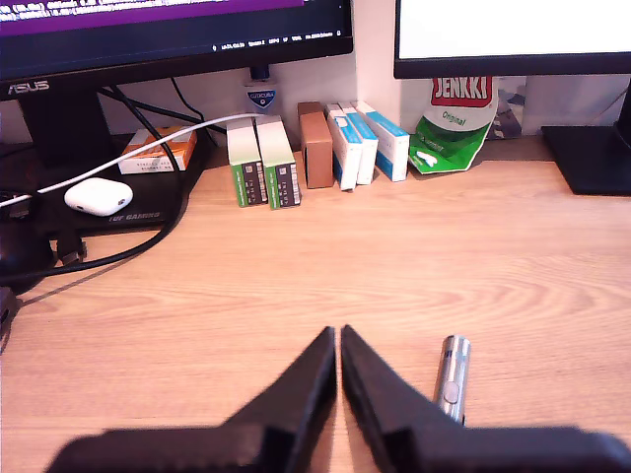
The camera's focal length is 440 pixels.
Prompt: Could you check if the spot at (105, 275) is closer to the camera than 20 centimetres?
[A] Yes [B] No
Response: B

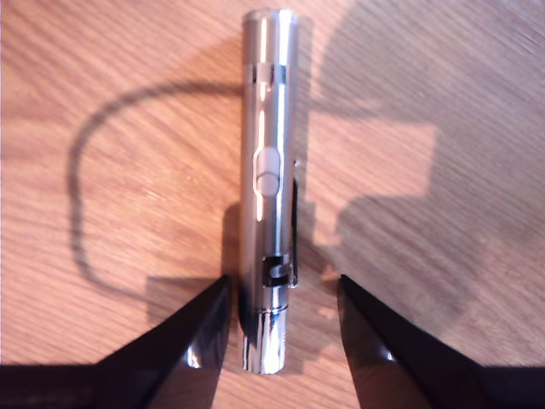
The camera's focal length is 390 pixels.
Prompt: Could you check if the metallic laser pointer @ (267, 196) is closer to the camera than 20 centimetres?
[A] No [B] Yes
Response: B

